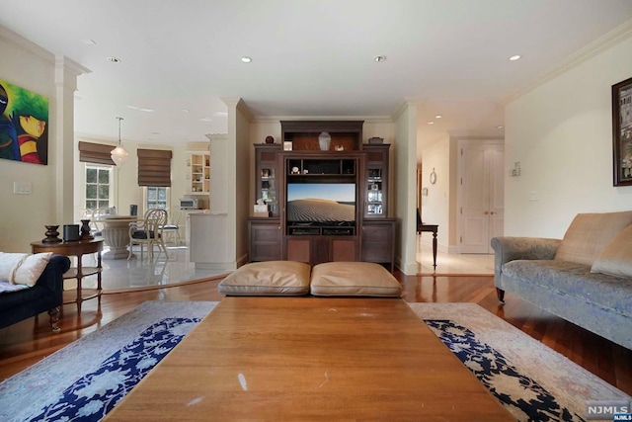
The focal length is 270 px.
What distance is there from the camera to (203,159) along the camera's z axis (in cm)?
727

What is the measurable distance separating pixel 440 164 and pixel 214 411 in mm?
6669

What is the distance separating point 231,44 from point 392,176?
3347mm

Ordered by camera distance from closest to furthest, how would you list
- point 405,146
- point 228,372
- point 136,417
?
point 136,417 < point 228,372 < point 405,146

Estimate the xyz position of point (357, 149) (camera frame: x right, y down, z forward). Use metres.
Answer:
(0.74, -1.08, 4.77)

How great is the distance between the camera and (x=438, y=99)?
405 cm

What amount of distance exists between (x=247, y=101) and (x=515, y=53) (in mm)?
3448

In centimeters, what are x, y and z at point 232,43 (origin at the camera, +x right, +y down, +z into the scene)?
(-83, -166, 269)

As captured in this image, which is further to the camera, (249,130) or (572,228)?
(249,130)

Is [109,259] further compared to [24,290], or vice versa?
[109,259]

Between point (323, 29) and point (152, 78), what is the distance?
242 cm

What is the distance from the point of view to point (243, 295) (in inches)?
70.7

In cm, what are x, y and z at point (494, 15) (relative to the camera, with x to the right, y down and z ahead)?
(149, -164, 226)

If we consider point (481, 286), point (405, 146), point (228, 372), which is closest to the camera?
point (228, 372)

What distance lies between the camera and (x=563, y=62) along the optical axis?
2998 millimetres

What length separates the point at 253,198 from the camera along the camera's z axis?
492 centimetres

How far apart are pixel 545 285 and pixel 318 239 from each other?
9.55 feet

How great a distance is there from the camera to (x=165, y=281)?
358cm

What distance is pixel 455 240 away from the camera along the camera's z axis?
233 inches

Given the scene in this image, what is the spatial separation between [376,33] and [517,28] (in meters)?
1.26

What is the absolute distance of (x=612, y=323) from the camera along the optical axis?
170cm

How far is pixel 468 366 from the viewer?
5.45 ft

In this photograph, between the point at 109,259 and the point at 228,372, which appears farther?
the point at 109,259
